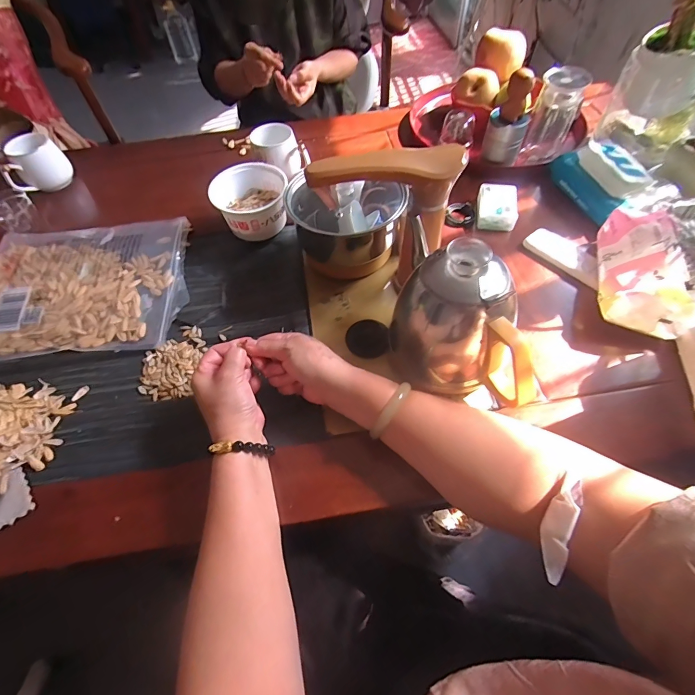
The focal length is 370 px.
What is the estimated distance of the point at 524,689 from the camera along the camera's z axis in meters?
0.24

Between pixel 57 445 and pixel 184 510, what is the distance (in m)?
0.18

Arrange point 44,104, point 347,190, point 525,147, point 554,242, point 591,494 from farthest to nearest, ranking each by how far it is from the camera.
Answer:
point 44,104 > point 525,147 > point 554,242 > point 347,190 > point 591,494

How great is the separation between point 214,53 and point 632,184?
104.2 cm

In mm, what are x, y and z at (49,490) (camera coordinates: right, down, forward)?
(-312, 150, 392)

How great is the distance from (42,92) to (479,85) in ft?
4.38

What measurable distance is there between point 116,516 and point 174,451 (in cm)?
7.9

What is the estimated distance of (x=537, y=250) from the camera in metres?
0.55

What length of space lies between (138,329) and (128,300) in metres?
0.06

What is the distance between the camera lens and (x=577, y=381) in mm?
438

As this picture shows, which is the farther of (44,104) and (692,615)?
(44,104)

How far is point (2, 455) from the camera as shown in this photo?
1.325 ft

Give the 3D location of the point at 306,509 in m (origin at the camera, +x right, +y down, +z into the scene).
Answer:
(-0.041, 0.160, 0.369)

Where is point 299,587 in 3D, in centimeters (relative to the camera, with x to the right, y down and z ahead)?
(-5.4, 26.8, 41.8)

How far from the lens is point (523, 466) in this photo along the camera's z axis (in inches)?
12.30

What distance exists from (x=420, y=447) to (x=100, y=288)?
49.8 centimetres

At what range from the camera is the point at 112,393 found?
46.7 centimetres

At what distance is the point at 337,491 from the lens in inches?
14.93

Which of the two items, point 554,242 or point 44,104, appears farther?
point 44,104

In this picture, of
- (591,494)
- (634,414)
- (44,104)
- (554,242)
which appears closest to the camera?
(591,494)

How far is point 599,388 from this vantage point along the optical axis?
431 mm

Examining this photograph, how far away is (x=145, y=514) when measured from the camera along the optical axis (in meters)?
0.37
